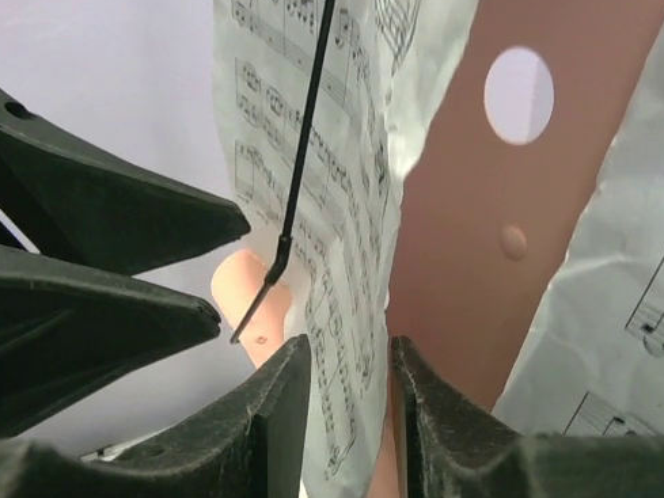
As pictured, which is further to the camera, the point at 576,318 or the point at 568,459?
the point at 576,318

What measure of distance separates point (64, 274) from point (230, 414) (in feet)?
0.241

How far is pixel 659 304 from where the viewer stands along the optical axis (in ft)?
0.311

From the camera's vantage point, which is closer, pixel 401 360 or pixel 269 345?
pixel 401 360

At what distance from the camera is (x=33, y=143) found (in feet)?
0.563

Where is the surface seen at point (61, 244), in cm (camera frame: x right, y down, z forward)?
(-9.5, -0.1, 19.3)

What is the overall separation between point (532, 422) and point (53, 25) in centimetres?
50.3

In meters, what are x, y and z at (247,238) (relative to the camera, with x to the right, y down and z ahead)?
(-0.046, -0.006, 0.301)

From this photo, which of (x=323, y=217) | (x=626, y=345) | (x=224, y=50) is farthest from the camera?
(x=224, y=50)

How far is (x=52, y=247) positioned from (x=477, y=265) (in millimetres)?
147

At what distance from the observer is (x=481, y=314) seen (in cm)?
14.5

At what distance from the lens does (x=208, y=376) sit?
0.747m

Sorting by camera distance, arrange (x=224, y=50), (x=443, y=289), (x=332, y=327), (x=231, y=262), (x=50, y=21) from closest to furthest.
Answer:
(x=443, y=289) → (x=332, y=327) → (x=224, y=50) → (x=231, y=262) → (x=50, y=21)

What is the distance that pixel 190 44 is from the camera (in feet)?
1.699

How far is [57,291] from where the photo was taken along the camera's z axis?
0.449ft

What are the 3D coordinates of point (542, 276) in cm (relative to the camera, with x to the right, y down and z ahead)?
(5.0, 0.6, 12.3)

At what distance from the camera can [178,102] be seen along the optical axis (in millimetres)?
541

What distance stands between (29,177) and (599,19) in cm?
16.8

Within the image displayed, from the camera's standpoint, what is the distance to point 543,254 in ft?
0.400

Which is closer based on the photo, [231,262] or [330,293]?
[330,293]

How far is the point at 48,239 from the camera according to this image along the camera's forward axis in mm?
192

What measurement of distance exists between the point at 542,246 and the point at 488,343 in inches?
1.43

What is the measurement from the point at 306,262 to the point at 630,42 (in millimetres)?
164
